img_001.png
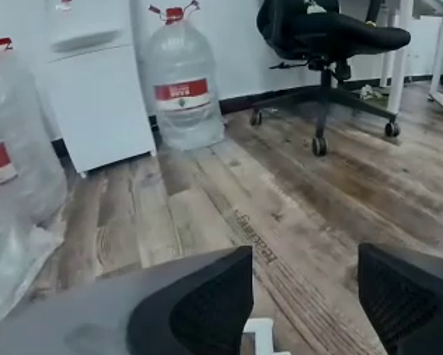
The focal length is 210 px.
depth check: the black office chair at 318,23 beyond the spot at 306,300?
Yep
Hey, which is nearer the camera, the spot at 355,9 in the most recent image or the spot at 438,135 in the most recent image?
spot at 438,135 in the most recent image
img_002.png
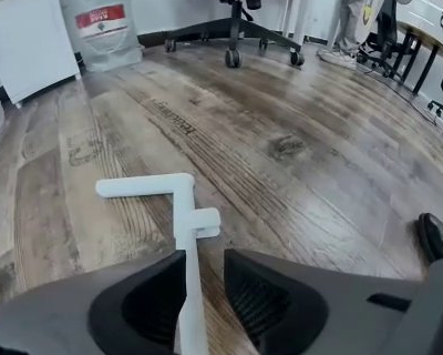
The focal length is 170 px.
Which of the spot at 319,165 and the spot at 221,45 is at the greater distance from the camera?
spot at 221,45
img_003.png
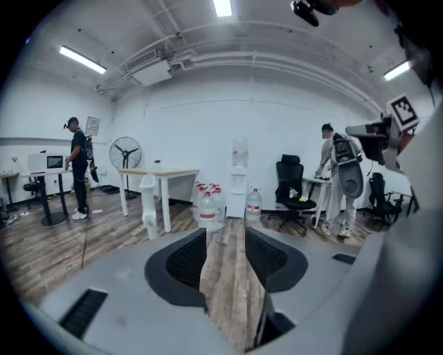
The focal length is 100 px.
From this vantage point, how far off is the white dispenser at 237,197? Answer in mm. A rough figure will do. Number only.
1616
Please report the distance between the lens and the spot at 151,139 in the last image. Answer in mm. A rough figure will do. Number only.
1994
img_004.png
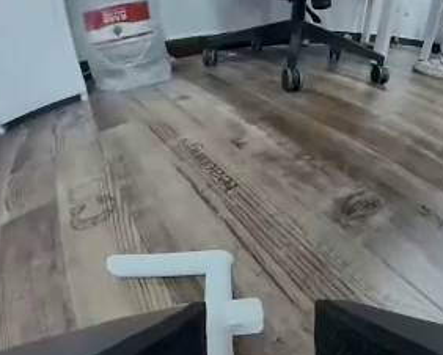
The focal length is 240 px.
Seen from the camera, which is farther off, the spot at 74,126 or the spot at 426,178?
spot at 74,126
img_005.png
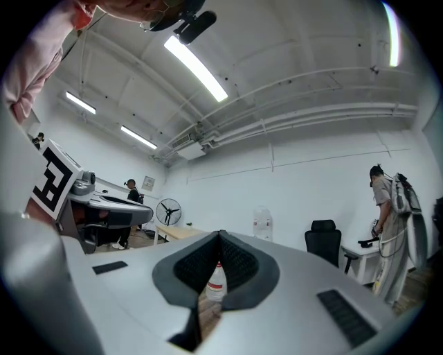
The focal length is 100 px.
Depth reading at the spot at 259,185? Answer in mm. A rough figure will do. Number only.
1879
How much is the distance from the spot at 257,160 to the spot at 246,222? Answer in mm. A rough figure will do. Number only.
1239
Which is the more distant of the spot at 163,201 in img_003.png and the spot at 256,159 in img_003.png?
spot at 256,159 in img_003.png
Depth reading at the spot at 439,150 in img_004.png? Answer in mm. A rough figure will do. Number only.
363
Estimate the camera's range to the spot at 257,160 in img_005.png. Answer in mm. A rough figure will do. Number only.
2103
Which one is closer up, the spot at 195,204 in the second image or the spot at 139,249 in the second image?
spot at 139,249 in the second image
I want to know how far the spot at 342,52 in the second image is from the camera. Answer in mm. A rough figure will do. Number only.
932
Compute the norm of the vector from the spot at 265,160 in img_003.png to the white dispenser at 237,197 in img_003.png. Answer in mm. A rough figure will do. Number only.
829
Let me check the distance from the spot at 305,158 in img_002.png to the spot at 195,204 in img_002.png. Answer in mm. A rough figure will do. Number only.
198
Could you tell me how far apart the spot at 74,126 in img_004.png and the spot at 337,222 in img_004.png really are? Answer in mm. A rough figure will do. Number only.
574
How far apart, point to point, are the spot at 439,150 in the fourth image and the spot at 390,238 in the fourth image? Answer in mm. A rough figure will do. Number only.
306
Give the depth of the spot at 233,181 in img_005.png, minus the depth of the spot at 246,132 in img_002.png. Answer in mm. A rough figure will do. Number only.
1954
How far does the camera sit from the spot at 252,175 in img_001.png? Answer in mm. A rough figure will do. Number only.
620
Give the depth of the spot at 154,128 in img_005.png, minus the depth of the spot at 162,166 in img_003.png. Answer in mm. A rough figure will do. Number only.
747
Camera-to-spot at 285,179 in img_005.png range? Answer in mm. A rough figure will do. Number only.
1647
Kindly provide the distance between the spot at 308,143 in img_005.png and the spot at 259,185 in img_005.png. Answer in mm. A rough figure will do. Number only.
1260
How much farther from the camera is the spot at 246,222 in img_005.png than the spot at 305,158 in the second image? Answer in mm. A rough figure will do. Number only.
1492
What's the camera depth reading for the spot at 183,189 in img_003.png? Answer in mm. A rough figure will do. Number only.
2007
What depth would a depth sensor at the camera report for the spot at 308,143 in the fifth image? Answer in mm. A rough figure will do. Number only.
1583
